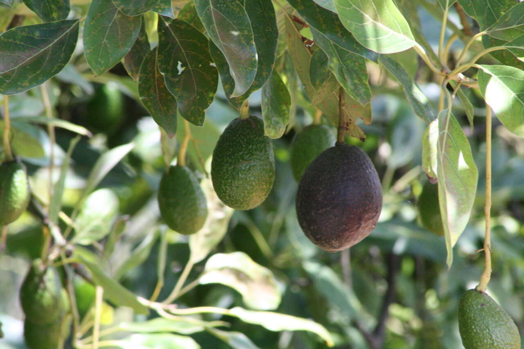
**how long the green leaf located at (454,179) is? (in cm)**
That's around 12.5 cm.

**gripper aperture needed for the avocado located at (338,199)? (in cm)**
It measures about 7.6 cm.

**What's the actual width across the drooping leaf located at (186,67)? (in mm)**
Just about 44 mm.

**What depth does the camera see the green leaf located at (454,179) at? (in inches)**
Maybe 29.4 in.

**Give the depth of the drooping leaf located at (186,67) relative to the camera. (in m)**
Close to 0.820 m.

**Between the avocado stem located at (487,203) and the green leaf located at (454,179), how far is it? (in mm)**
It comes to 78 mm.

